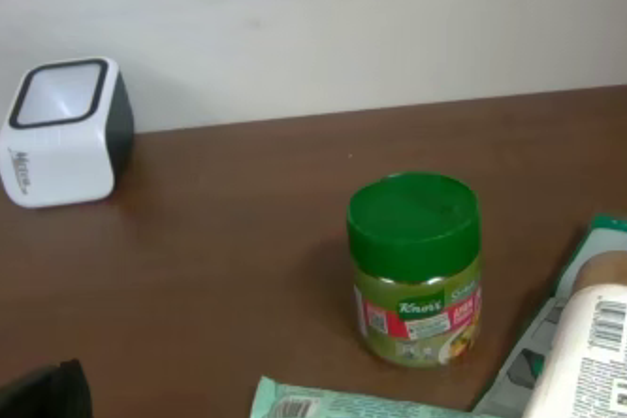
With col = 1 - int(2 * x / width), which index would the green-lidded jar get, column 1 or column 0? Column 0.
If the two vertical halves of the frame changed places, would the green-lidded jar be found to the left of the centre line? Yes.
